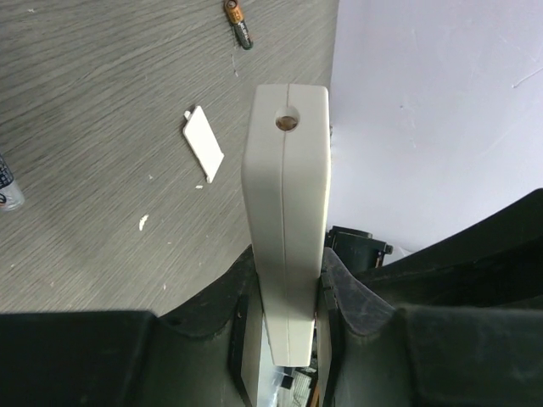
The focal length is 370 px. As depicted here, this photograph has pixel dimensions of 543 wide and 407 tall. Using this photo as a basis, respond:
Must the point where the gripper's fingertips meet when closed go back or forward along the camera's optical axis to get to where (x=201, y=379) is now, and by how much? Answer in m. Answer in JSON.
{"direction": "back", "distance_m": 0.093}

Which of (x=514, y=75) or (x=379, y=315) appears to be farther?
(x=514, y=75)

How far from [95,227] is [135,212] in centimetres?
2.9

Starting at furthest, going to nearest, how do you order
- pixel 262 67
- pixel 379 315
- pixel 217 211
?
pixel 262 67 → pixel 217 211 → pixel 379 315

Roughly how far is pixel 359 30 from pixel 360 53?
3.8cm

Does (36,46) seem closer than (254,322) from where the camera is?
No

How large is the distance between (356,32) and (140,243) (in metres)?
0.543

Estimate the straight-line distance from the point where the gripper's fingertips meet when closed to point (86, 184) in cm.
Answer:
10.0

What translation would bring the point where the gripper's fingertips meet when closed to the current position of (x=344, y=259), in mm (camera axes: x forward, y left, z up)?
(331, -92, -56)

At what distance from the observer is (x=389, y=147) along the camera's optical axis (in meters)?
0.722

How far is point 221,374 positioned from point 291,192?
0.039 metres

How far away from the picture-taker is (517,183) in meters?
0.678

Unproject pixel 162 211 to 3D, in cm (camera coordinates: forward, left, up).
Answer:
(24.0, 7.0, -0.5)

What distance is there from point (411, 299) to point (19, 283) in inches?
7.14

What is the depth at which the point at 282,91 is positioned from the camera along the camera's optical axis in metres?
0.091

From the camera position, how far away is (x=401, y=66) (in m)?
0.620

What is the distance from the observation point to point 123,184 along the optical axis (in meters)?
0.200

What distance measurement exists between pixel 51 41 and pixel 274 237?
4.70 inches

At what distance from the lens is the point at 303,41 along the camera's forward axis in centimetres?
44.3

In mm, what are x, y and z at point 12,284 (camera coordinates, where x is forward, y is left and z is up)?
(151, 103, -32)

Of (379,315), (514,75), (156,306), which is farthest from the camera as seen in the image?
(514,75)

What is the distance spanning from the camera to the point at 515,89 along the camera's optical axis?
580mm

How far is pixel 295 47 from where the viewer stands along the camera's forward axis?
42.0cm

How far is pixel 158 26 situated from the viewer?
0.645ft

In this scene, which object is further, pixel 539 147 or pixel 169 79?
pixel 539 147

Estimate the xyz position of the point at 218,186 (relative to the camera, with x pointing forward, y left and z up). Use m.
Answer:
(0.312, 0.044, 0.015)

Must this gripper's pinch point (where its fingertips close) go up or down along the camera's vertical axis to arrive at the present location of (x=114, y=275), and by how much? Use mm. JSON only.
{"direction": "down", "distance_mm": 21}
